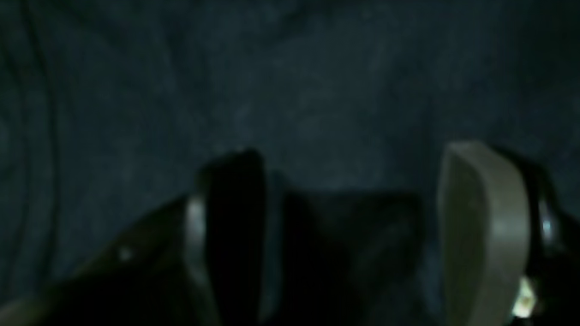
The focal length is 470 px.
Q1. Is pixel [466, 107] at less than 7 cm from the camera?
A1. no

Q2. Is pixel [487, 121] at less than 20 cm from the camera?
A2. yes

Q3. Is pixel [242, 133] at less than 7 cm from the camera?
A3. no

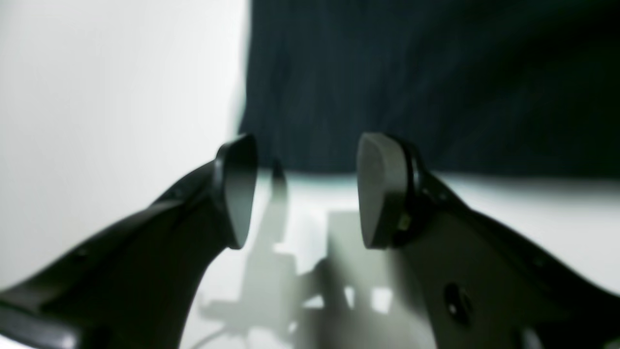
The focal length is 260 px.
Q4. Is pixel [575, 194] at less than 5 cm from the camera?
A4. no

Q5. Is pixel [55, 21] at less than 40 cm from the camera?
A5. yes

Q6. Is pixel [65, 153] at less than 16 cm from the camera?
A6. no

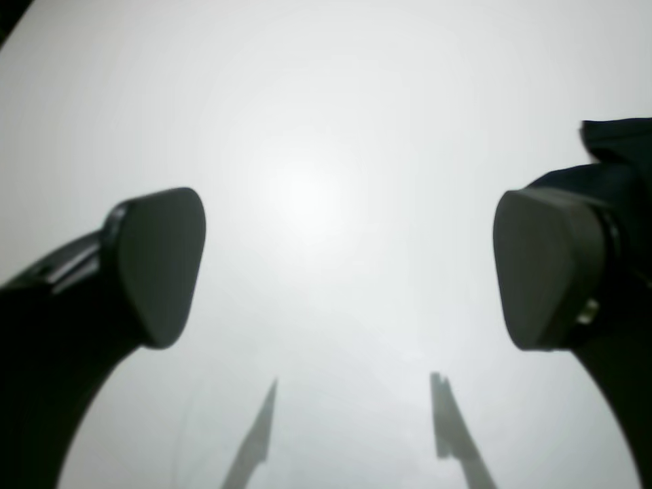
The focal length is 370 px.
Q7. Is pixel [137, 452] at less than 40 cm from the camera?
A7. yes

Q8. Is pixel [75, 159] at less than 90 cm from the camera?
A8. yes

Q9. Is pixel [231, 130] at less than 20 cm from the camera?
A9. no

